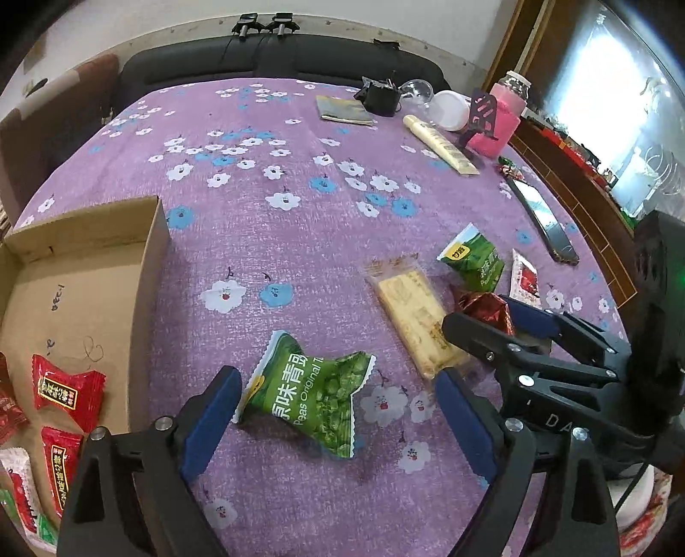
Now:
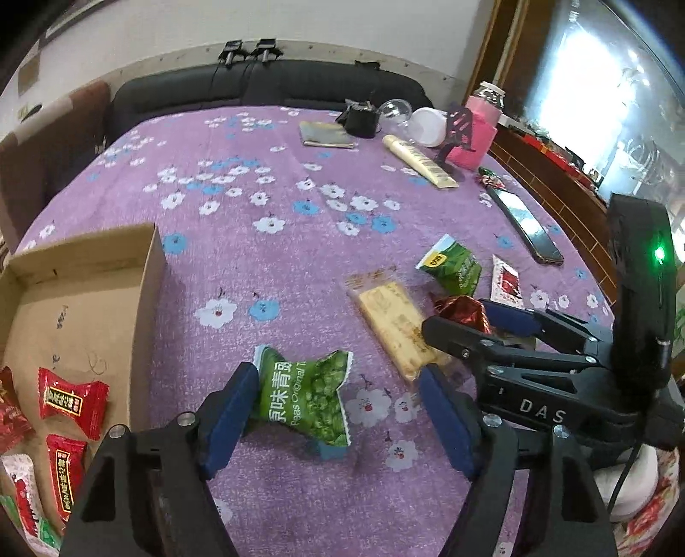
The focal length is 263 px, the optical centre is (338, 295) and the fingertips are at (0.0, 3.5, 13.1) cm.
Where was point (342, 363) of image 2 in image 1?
[362, 366]
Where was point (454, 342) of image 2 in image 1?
[476, 342]
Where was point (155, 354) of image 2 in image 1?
[155, 341]
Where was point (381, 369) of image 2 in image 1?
[399, 364]
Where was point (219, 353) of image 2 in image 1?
[226, 341]
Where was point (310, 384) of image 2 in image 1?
[323, 383]
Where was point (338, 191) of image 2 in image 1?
[357, 169]
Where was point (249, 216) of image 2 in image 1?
[262, 190]
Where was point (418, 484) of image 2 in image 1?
[428, 486]
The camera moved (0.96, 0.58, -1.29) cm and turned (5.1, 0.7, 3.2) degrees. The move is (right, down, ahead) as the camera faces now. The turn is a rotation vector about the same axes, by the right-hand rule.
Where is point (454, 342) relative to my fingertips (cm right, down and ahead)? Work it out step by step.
Same point in image 1: (476, 342)
Lens distortion: too large to triangulate
Depth ≈ 13.5 cm
Right of the camera ≈ 6.4 cm
Down from the camera ≈ 2.6 cm
Offset = (right, down, depth) - fingertips = (6.4, 2.6, 13.5) - (0.0, 3.5, 13.1) = (6.4, -0.9, 0.4) cm
Between the fingers? no
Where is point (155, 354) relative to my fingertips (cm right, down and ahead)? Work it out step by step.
Same point in image 1: (155, 341)
Lens distortion: too large to triangulate
Depth ≈ 13.1 cm
Right of the camera ≈ -11.3 cm
Down from the camera ≈ 3.7 cm
Offset = (right, down, depth) - fingertips = (-11.3, 3.7, 13.1) - (0.0, 3.5, 13.1) = (-11.3, 0.2, 0.0) cm
Between the fingers? no
